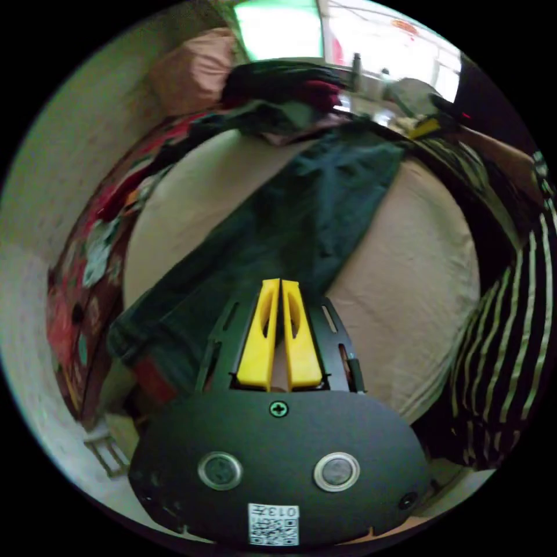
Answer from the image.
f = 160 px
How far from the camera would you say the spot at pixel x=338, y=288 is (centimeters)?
35.5 centimeters.

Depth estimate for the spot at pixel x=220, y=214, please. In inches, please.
18.2 inches.

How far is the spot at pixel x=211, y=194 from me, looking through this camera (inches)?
19.4 inches.

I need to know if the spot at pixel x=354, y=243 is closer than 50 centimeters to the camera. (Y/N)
Y.

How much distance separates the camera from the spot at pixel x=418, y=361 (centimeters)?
29.0 centimeters.

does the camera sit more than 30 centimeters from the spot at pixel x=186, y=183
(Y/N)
Y.

